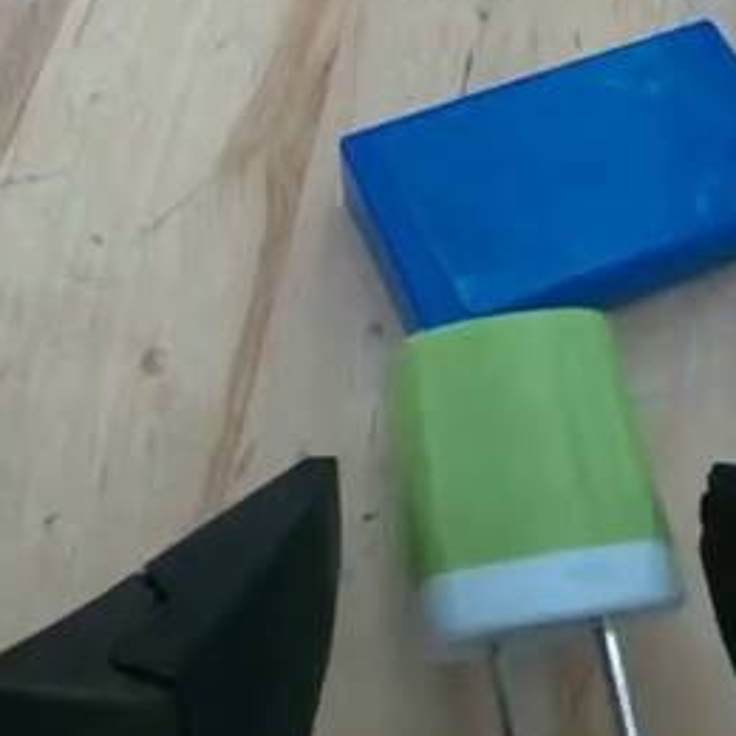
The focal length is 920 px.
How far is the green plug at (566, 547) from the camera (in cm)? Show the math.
Physical size ≈ 2.7 cm
Edge pixels: (414, 573), (666, 531)
Apparent size = sqrt((666 - 414)^2 + (573 - 531)^2) = 255 px
Distance from the camera = focal length * physical size / apparent size = 920 * 2.7 / 255 = 9.7 cm
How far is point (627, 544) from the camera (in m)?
0.097
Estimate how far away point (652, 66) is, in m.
0.134
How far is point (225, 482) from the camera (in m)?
0.123
